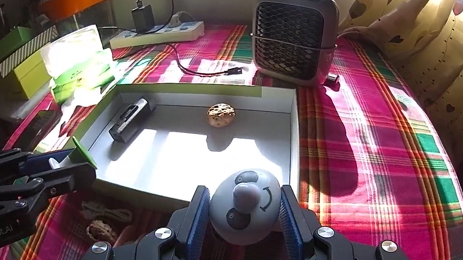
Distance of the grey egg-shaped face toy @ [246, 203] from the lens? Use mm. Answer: Approximately 99mm
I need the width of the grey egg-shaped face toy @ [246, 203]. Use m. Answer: Approximately 0.035m
